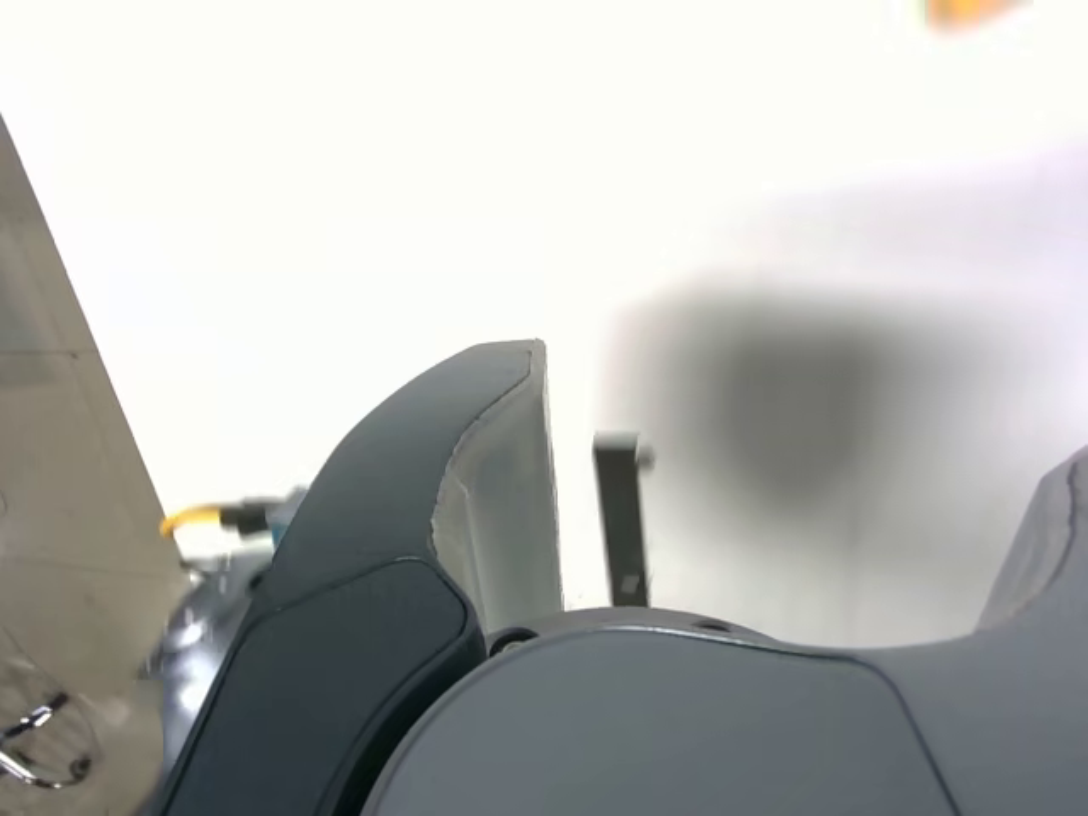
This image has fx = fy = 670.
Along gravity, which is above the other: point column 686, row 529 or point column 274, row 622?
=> point column 274, row 622
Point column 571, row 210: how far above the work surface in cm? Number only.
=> 0.0
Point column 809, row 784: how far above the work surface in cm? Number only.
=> 22.8
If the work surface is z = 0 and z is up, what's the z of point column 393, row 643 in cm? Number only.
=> 22.0
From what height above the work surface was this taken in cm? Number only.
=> 26.4
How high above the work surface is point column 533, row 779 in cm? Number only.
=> 23.1
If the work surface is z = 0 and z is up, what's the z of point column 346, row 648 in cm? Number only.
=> 22.1
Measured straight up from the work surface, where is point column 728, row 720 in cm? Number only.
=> 22.4
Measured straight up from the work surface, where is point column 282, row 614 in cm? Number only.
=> 21.9
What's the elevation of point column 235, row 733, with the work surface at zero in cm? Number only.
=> 23.1
